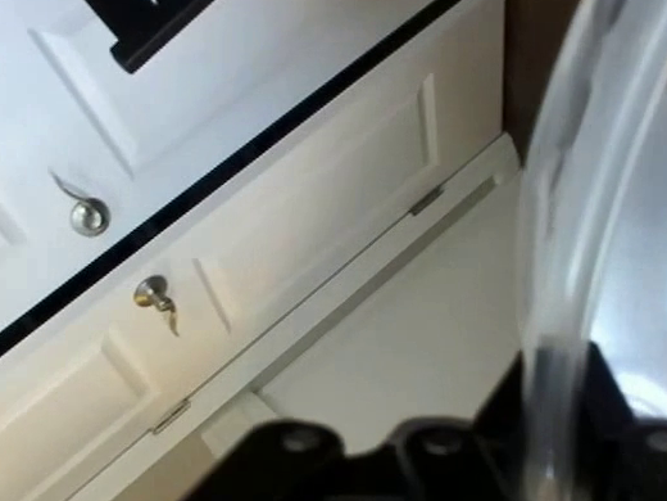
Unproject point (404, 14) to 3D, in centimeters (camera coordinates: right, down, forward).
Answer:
(13.6, -44.0, 180.5)

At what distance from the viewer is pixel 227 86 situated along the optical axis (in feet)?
5.30

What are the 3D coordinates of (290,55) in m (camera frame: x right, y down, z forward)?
(-0.073, -0.335, 1.673)

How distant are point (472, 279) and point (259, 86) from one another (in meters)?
0.71

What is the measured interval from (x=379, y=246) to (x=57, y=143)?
2.734ft

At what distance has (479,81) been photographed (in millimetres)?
2022

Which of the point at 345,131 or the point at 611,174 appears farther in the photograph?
the point at 345,131

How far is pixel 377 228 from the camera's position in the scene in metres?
2.06

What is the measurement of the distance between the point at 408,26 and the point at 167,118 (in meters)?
0.52

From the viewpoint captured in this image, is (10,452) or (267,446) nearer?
(267,446)

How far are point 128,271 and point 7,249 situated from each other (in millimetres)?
214

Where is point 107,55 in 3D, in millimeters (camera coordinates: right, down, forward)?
(-335, -287, 1447)

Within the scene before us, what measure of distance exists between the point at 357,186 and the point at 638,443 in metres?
1.81

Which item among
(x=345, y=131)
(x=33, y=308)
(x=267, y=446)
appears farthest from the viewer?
(x=345, y=131)

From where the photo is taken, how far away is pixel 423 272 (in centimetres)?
213.5

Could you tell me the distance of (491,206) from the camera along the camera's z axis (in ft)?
7.22

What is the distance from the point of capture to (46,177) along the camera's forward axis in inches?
58.44

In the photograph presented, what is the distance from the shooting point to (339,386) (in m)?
2.01

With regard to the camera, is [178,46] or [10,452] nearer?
[178,46]

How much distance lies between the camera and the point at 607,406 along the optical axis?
0.13m

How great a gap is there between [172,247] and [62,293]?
201 millimetres

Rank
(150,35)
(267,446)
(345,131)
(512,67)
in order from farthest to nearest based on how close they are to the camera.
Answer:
(512,67) → (345,131) → (150,35) → (267,446)

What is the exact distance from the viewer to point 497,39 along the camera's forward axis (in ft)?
6.49
